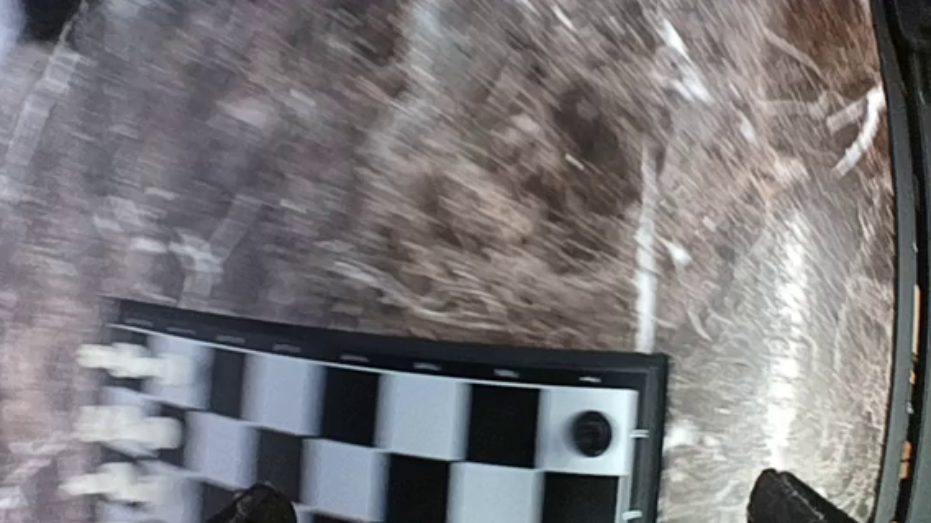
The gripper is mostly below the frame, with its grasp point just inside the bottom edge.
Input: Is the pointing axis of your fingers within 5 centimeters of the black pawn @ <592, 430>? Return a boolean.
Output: false
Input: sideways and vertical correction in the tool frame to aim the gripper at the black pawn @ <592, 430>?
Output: right 2.7 centimeters, then down 6.4 centimeters
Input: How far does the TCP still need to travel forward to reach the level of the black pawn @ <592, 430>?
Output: 8.6 centimeters
